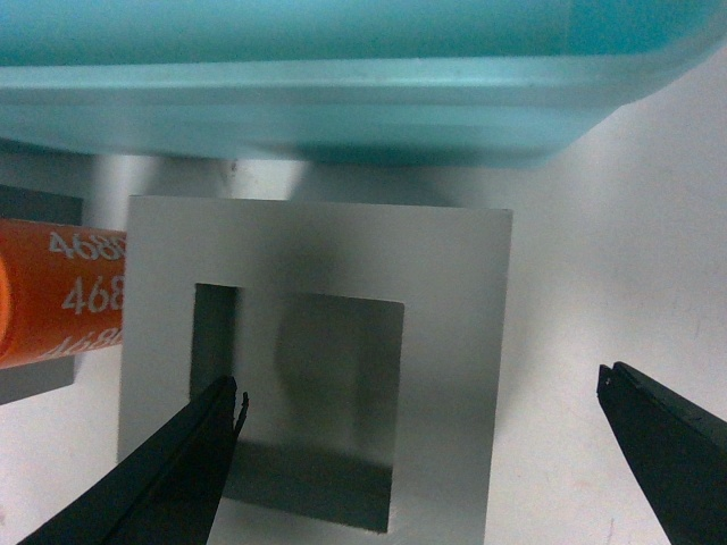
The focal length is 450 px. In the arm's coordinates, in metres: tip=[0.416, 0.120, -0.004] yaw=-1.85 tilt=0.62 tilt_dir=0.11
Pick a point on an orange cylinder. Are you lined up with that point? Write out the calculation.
Orange cylinder: at (61, 271)
Spot straight below the gripper: (399, 379)
Error right in the picture ≈ -0.107 m
Error up in the picture ≈ 0.024 m
Picture right, in the arm's axes = (cos(yaw), sin(yaw)) = (cos(-1.85), sin(-1.85)) = (-0.276, -0.961)
Picture up, in the arm's axes = (-sin(yaw), cos(yaw)) = (0.961, -0.276)
Move = error right × picture right + error up × picture up = -0.107 × (-0.276, -0.961) + 0.024 × (0.961, -0.276) = (0.053, 0.096) m
New position = tip + move = (0.416, 0.120) + (0.053, 0.096) = (0.469, 0.216) m
Length of the move = √(0.053² + 0.096²) = 0.110 m
Lined up (within 0.02 m)? 0.110 ≥ 0.02, so no
